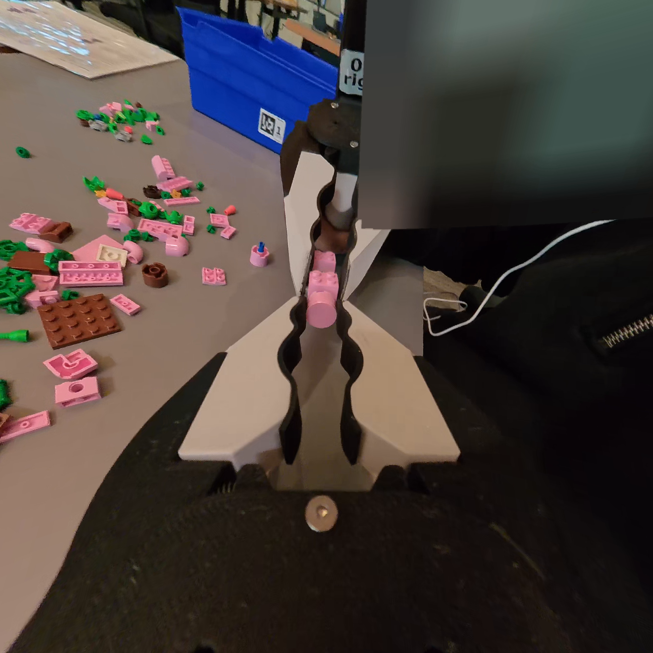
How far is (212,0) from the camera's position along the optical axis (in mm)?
1674

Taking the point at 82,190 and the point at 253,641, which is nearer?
the point at 253,641

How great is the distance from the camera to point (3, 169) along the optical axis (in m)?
0.221

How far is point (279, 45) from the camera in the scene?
1.593 feet

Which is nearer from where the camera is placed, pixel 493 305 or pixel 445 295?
pixel 493 305

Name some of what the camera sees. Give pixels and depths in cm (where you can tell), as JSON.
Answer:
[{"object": "white cable", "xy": [488, 297]}, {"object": "paper sheet", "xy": [70, 42], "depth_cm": 41.7}, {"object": "blue bin", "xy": [247, 81], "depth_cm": 36.7}, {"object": "grey table", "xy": [177, 353], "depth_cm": 17.6}, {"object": "brown plate", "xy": [79, 319], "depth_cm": 16.5}]

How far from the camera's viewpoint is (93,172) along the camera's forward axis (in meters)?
0.255

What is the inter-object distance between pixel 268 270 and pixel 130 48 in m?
0.584

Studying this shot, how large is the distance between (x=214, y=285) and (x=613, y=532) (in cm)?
27.5

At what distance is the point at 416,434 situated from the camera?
0.225ft

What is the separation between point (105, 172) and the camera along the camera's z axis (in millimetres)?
262

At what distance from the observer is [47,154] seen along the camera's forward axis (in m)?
0.249

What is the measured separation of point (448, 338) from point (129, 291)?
271 mm

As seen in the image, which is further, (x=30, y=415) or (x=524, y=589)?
(x=30, y=415)

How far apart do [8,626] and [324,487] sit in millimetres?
126

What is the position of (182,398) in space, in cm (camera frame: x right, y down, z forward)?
(-4.1, 2.0, 7.8)

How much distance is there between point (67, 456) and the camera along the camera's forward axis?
5.02 inches

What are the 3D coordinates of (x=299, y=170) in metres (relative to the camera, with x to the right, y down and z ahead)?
(-0.018, -0.101, 0.178)
